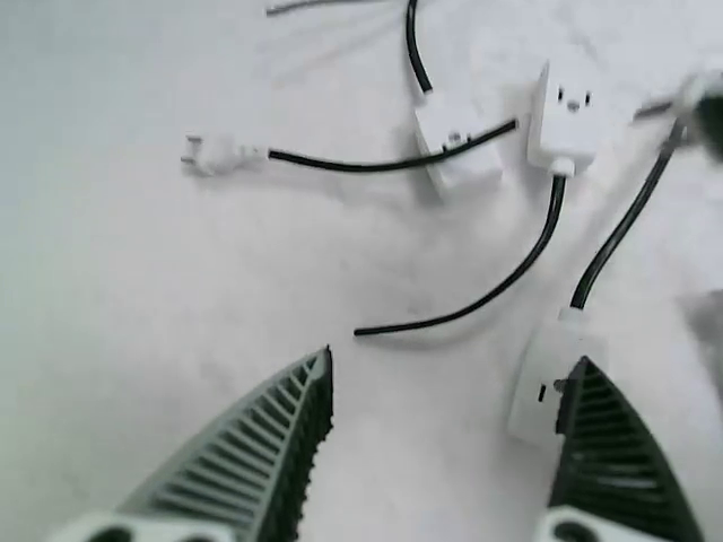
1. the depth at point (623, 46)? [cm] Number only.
22.8
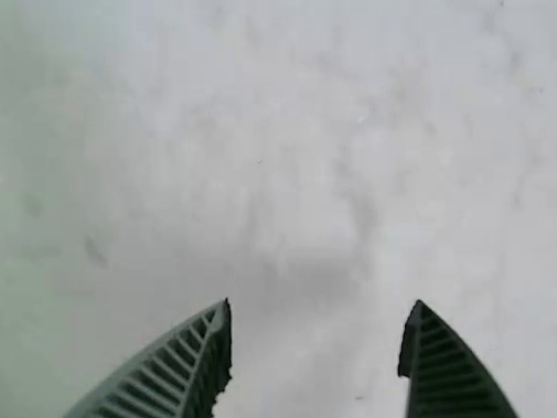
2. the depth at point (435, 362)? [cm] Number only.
11.0
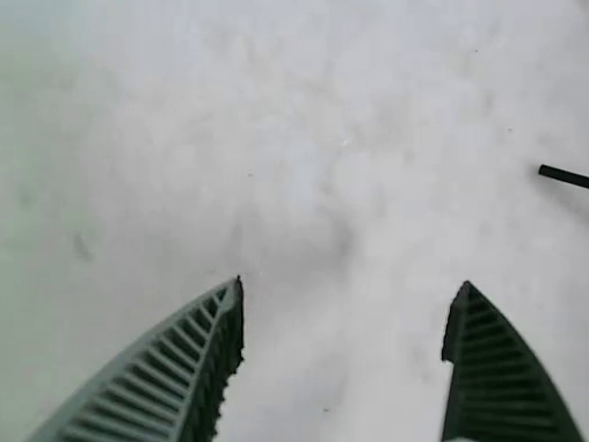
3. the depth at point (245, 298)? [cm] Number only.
15.0
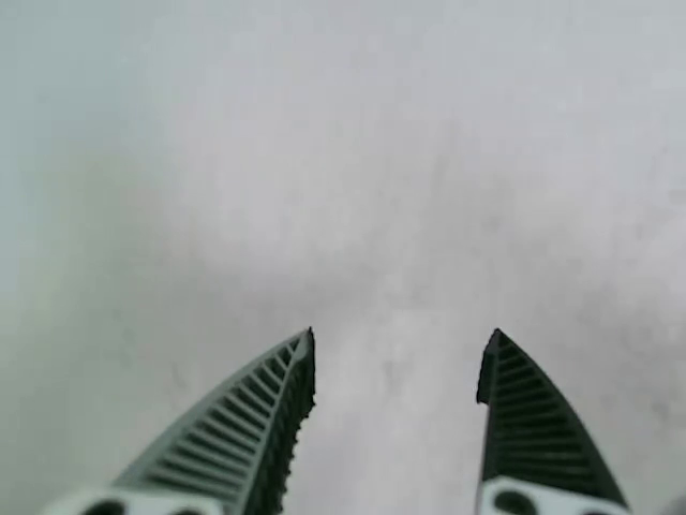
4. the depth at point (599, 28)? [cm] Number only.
16.3
